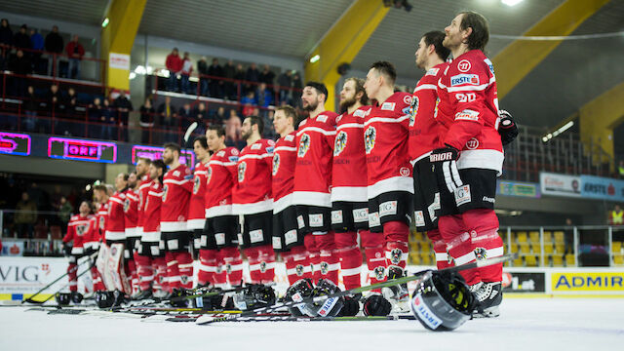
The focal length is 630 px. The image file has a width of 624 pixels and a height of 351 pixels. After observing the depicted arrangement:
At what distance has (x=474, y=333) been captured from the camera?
2.75 metres

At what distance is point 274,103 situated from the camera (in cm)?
1872

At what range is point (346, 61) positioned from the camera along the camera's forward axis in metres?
18.9

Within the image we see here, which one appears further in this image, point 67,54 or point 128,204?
point 67,54

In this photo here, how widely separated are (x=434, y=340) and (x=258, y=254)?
348 cm

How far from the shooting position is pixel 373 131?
4594mm

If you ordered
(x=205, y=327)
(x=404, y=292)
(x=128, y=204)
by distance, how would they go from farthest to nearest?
(x=128, y=204) → (x=404, y=292) → (x=205, y=327)

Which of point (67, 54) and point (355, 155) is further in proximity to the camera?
point (67, 54)

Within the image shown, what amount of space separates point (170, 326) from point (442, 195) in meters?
1.72

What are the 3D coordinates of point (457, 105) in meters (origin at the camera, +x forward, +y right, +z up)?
(3.67, 0.85, 0.41)

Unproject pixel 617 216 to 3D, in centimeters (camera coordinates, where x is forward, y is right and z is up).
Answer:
(1371, 664, -90)

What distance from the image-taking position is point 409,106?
179 inches

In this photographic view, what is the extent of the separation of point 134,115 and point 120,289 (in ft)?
27.3

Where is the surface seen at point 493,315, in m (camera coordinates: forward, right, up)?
(3.70, 1.07, -0.82)

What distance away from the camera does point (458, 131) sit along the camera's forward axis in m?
3.52

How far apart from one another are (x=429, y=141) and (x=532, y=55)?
43.0 ft

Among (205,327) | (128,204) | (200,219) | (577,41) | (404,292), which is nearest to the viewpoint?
(205,327)

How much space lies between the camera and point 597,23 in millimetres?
15930

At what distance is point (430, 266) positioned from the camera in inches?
469

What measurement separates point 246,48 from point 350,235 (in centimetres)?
1619

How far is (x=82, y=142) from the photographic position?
1373cm

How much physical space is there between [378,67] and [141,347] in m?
3.10

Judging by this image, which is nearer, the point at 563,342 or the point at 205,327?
the point at 563,342
